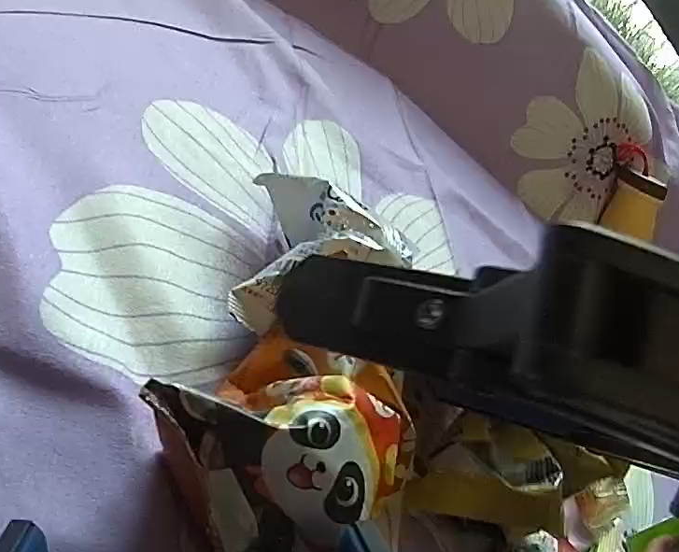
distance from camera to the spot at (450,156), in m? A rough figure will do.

Approximately 0.46m

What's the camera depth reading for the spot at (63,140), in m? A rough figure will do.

Approximately 0.18m

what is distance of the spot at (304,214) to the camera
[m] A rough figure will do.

Approximately 0.21m

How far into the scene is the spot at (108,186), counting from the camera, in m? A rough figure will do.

Approximately 0.18m

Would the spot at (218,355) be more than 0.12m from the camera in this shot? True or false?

True

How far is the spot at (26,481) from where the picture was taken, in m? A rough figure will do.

Approximately 0.11m

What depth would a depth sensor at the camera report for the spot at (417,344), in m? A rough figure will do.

Approximately 0.10m

